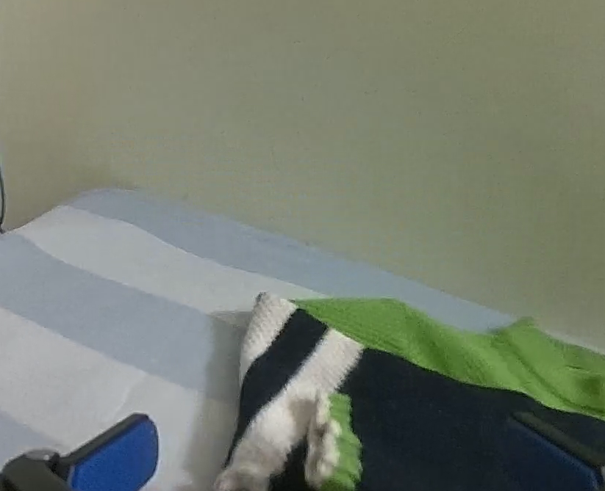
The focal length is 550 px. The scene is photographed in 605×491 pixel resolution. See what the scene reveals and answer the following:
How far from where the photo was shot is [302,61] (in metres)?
0.366

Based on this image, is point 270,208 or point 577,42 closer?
point 577,42

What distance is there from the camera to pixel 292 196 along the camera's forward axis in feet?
1.344

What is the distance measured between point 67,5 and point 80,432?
13.74 inches

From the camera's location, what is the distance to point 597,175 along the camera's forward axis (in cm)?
33.3

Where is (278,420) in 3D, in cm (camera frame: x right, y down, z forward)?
(-1.1, 7.2, 21.8)

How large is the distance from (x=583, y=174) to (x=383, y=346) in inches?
7.26

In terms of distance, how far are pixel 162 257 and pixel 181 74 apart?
0.144 meters

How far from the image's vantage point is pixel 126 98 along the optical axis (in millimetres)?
417

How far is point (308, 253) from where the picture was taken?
0.400 m

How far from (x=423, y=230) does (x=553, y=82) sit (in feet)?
0.468

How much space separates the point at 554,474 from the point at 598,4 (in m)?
0.312

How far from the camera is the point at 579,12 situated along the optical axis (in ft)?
0.967

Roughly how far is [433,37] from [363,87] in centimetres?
6.0

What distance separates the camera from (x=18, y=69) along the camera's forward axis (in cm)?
43.2

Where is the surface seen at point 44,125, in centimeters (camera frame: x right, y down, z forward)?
(-23.5, -11.2, 44.8)

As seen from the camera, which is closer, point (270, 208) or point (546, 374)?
point (546, 374)

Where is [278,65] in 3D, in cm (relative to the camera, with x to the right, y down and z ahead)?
(-1.8, -12.8, 37.2)

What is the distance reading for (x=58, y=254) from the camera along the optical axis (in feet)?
1.102

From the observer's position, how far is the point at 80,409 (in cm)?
23.1

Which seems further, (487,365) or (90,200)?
(90,200)
